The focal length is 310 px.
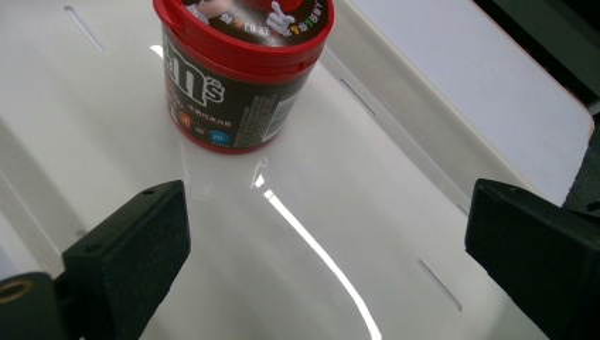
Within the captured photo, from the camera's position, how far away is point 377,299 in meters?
0.16

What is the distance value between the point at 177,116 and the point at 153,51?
0.06 meters

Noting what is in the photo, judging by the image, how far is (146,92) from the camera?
165mm

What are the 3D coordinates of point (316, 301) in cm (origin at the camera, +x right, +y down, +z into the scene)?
(0.9, 6.4, 15.0)

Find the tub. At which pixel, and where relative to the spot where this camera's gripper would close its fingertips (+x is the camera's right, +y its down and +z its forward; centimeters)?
(237, 67), offset (-3.1, -4.4, -0.5)

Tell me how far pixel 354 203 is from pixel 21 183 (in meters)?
0.16

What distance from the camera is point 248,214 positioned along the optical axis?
15.7cm

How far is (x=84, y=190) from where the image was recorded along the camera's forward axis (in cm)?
13.6

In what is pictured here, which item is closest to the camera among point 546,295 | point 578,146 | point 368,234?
point 546,295

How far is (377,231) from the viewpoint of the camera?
177 mm

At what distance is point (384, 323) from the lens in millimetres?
156

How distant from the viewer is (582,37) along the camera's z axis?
1.28 m

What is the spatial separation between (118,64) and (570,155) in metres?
0.38

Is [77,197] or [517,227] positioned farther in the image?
[77,197]

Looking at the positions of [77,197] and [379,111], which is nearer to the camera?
[77,197]

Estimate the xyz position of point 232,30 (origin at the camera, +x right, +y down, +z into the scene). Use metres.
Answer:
(-0.022, -0.046, 0.100)

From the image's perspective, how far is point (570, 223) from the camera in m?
0.07

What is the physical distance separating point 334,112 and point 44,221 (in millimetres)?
163
